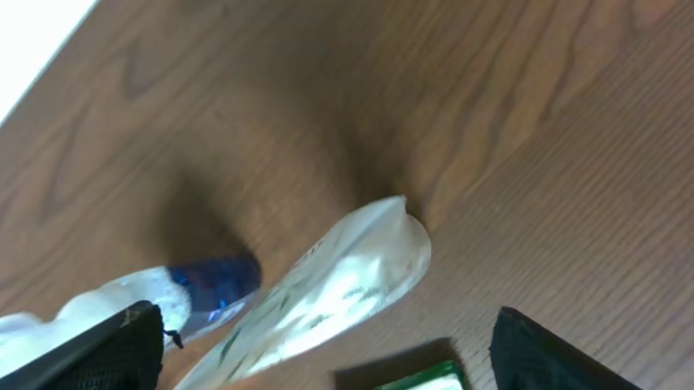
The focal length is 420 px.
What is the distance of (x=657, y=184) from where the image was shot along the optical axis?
25.6 cm

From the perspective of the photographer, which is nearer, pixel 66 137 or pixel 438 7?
pixel 438 7

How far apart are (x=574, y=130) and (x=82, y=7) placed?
40.2 cm

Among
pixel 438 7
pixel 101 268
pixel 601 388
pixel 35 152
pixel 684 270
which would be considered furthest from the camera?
pixel 35 152

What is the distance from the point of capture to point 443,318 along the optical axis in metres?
0.280

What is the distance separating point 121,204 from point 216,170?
3.77 inches

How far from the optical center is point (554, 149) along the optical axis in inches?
10.62

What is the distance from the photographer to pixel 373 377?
28.8 cm

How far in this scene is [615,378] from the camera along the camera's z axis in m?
0.067

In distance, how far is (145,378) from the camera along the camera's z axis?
85mm

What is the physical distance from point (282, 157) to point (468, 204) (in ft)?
0.445

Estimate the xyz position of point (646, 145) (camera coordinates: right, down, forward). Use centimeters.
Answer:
(17.8, -2.9, 25.8)

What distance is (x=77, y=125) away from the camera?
36.2 centimetres

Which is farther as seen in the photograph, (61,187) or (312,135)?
(61,187)

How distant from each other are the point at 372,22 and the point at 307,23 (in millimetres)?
50

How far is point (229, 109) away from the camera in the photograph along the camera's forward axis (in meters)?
0.326

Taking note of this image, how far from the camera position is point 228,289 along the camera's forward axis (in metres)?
0.272

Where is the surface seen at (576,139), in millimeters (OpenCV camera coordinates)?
(142, -35, 267)

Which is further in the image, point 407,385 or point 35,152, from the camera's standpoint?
point 35,152

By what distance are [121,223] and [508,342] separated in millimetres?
341

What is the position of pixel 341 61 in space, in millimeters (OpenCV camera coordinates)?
(-5, -98, 306)

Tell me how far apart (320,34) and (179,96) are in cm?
12.8

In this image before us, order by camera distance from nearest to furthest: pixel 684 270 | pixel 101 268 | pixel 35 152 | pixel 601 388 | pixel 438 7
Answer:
pixel 601 388 < pixel 684 270 < pixel 438 7 < pixel 101 268 < pixel 35 152
